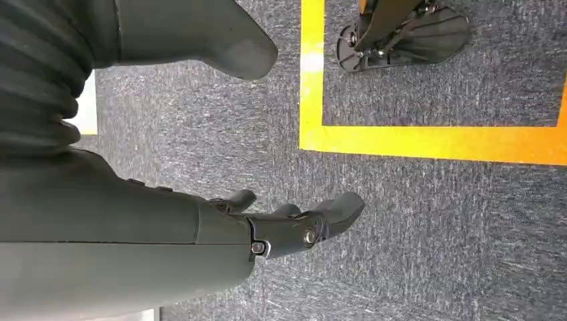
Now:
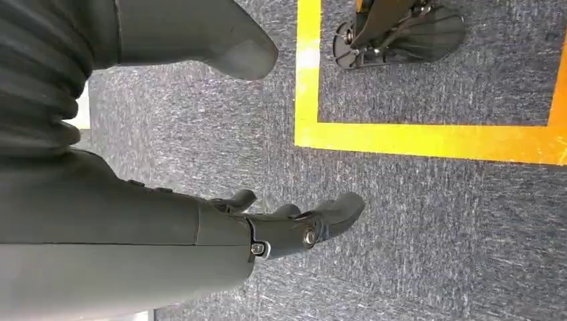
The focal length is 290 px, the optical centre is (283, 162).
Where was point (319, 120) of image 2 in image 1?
[323, 123]
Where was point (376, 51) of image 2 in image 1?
[381, 53]
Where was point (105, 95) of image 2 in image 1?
[113, 101]
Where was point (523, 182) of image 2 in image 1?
[533, 184]
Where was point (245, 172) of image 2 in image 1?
[250, 176]
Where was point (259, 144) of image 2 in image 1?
[263, 148]
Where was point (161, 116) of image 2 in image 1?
[166, 121]
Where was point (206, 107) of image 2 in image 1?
[211, 111]
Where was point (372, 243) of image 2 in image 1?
[378, 247]
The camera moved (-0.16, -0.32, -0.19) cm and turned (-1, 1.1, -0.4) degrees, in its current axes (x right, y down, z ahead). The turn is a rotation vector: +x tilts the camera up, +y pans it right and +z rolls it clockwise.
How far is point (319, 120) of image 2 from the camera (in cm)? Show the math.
Match in image 1: (323, 123)
Lens distortion: small
Without the rotation = (323, 123) rotated by (1, -1.1, 0.4) degrees = (318, 118)
Disparity in y = 118 - 120 = -2 px, too small to triangulate
Depth by eye ≈ 67.1 cm
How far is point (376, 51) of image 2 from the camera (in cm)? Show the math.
Match in image 1: (381, 53)
Lens distortion: small
Without the rotation = (381, 53) rotated by (1, -1.1, 0.4) degrees = (376, 49)
Disparity in y = 49 - 51 = -2 px, too small to triangulate
Depth by eye ≈ 54.9 cm
